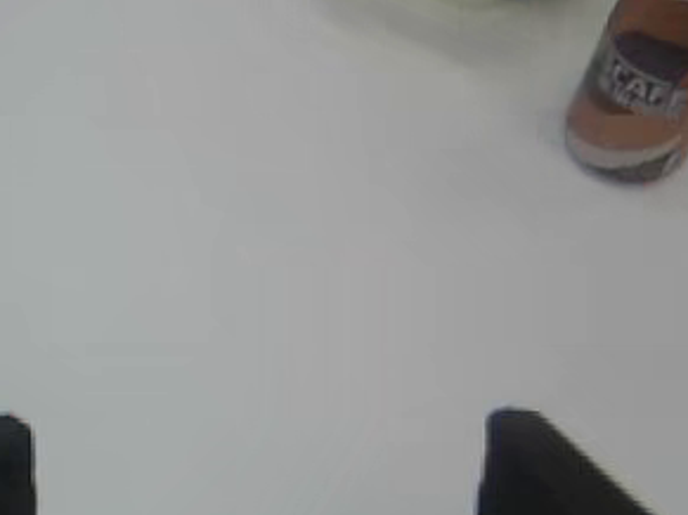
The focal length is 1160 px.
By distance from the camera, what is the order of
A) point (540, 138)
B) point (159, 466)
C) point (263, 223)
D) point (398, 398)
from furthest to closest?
1. point (540, 138)
2. point (263, 223)
3. point (398, 398)
4. point (159, 466)

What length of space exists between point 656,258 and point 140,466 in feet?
0.808

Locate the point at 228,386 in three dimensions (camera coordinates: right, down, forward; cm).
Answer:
(-4.6, 5.2, 46.7)

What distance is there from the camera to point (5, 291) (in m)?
0.479

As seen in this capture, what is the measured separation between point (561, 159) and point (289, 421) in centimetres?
19.4

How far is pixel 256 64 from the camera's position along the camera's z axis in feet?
1.880

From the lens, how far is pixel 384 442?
0.462 meters

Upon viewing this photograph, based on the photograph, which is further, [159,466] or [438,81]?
[438,81]

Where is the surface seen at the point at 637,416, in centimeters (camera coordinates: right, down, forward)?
(11.6, 6.3, 48.4)

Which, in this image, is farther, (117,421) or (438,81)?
(438,81)

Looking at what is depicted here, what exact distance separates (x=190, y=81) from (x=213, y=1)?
5.9 centimetres

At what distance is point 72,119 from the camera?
537 millimetres

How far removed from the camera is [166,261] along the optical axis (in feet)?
1.634

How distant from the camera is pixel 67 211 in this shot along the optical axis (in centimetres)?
50.7

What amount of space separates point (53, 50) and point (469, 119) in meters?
0.207

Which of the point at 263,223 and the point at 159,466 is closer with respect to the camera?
the point at 159,466

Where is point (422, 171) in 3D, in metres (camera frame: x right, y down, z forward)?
(0.036, -0.040, 0.546)

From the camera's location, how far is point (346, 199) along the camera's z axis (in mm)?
530

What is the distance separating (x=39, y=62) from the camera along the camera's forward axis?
55.6 centimetres

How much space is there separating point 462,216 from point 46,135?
7.69 inches

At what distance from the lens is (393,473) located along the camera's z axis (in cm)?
45.5

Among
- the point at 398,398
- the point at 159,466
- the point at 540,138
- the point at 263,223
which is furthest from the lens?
the point at 540,138

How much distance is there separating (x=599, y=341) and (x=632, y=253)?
0.171 ft
